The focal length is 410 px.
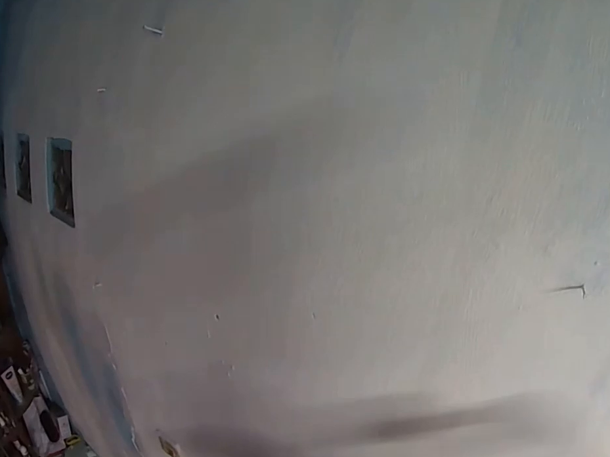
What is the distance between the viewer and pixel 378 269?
0.439 meters

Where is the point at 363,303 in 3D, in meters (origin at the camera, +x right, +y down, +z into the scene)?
(0.068, 0.088, 0.463)

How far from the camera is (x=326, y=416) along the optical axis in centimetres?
55.2

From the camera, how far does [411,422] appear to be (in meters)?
0.469

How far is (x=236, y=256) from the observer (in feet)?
1.818

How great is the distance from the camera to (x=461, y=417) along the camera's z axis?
425 millimetres

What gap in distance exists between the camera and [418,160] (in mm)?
381

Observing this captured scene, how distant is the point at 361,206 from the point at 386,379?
21.9cm

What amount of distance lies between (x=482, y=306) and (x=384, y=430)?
24.6cm

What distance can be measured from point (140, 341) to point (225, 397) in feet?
0.833

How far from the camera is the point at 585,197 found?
29.9 cm

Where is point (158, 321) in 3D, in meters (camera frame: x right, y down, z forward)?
(-0.290, 0.160, 0.730)

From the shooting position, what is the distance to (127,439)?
1.112 meters

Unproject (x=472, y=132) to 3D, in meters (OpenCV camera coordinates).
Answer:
(0.149, -0.094, 0.347)

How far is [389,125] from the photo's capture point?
0.392 meters

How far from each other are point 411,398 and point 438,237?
0.703ft
